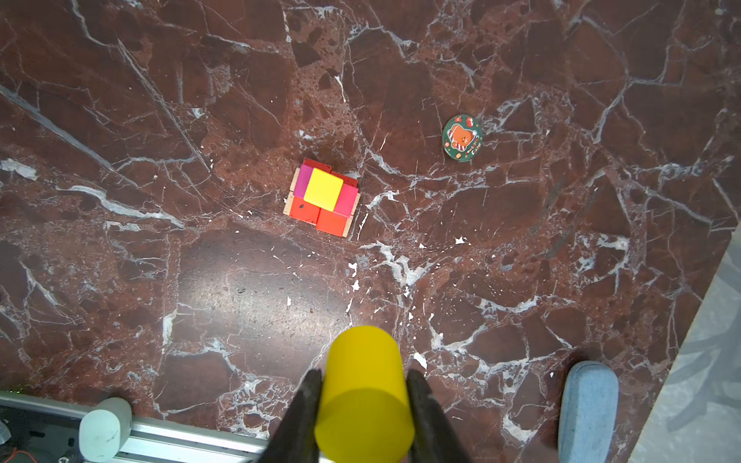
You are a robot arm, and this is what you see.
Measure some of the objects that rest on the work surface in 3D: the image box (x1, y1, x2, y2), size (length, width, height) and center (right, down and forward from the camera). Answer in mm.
colorful block stack: [284, 159, 360, 237]; [69, 59, 65]; [-49, -31, 273] mm

